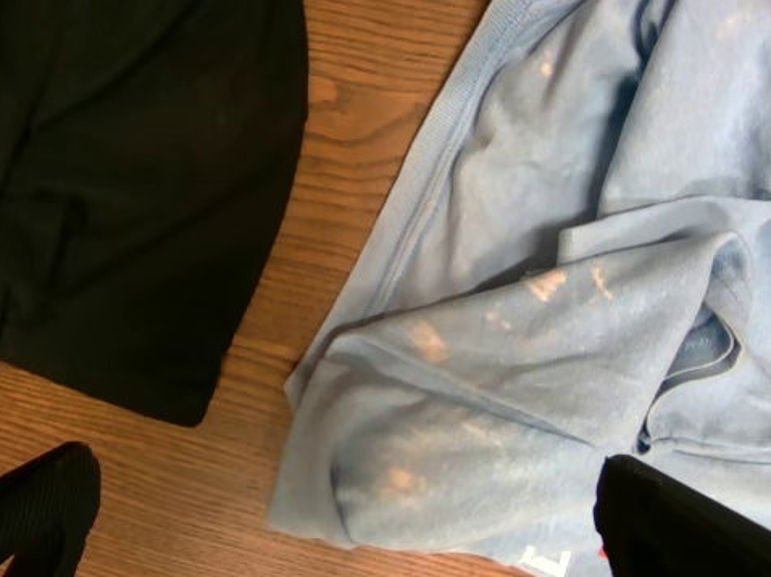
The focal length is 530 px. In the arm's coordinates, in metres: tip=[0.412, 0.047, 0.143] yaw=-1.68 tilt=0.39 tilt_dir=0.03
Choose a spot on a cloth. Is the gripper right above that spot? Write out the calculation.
Cloth: at (599, 308)
Going straight down, the gripper lands at: (366, 346)
Gap right in the image ≈ 0.088 m
Gap up in the image ≈ 0.021 m
Image right, in the arm's axes = (cos(yaw), sin(yaw)) = (cos(-1.68), sin(-1.68)) = (-0.109, -0.994)
Image up, in the arm's axes = (-sin(yaw), cos(yaw)) = (0.994, -0.109)
Move = gap right × image right + gap up × image up = 0.088 × (-0.109, -0.994) + 0.021 × (0.994, -0.109) = (0.011, -0.090) m
Goal = tip + move = (0.412, 0.047) + (0.011, -0.090) = (0.423, -0.043) m
Distance to move = √(0.011² + (-0.090)²) = 0.091 m
Lined up (within 0.02 m)? 0.091 ≥ 0.02, so no
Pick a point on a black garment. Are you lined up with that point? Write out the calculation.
Black garment: at (68, 128)
Going straight down, the gripper lands at: (366, 346)
Gap right in the image ≈ -0.134 m
Gap up in the image ≈ 0.094 m
Image right, in the arm's axes = (cos(yaw), sin(yaw)) = (cos(-1.68), sin(-1.68)) = (-0.109, -0.994)
Image up, in the arm's axes = (-sin(yaw), cos(yaw)) = (0.994, -0.109)
Move = gap right × image right + gap up × image up = -0.134 × (-0.109, -0.994) + 0.094 × (0.994, -0.109) = (0.108, 0.123) m
Goal = tip + move = (0.412, 0.047) + (0.108, 0.123) = (0.520, 0.170) m
Distance to move = √(0.108² + 0.123²) = 0.164 m
Lined up (within 0.02 m)? 0.164 ≥ 0.02, so no
